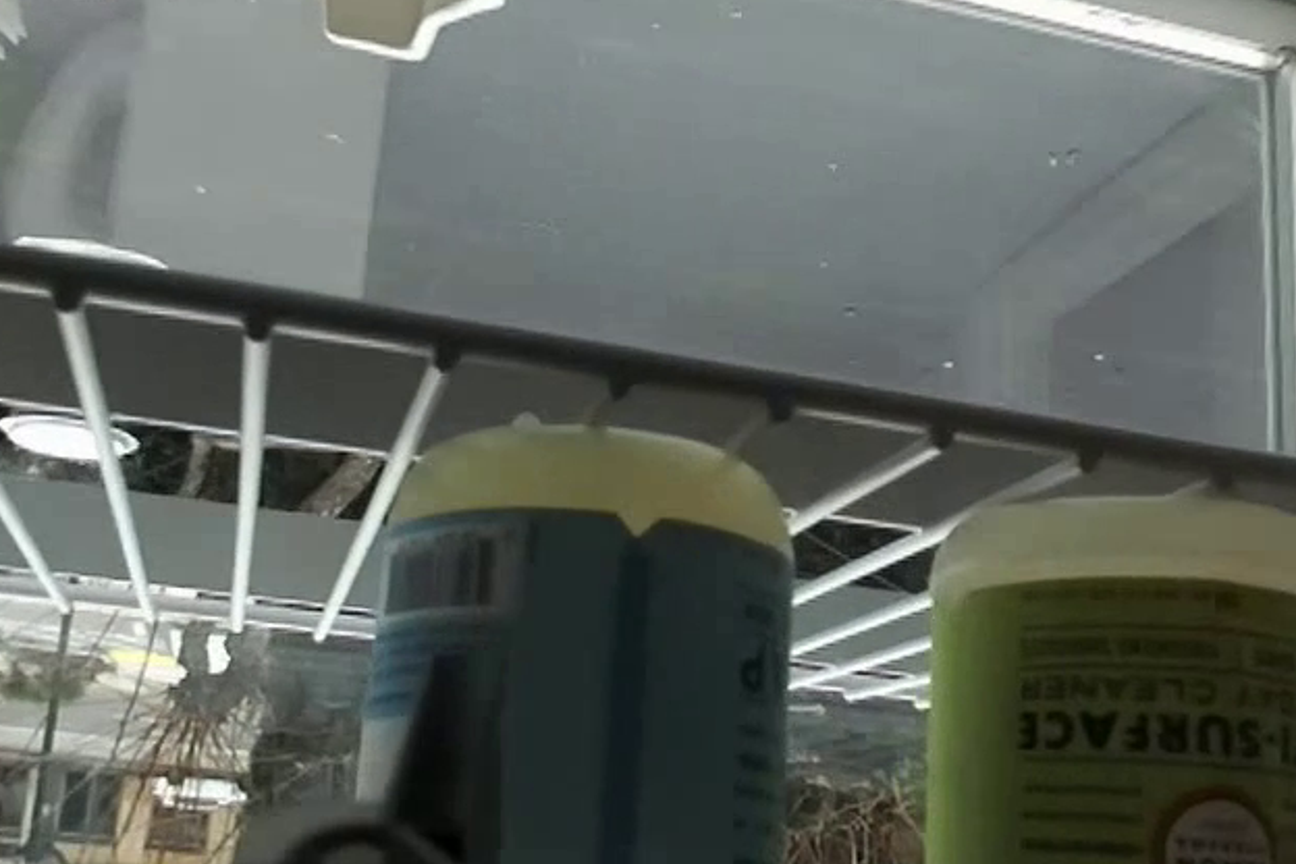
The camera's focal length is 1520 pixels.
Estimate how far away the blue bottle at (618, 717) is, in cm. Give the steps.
Real size ≈ 6.4 cm
Opposite edges: (364, 700), (785, 729)
Apparent size = √((785 − 364)² + (729 − 700)²) = 422 px
Distance = focal length × real size / apparent size = 1520 × 6.4 / 422 = 23.1 cm
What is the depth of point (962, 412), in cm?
23.2
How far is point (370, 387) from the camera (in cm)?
23.3
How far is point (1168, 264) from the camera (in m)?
0.72
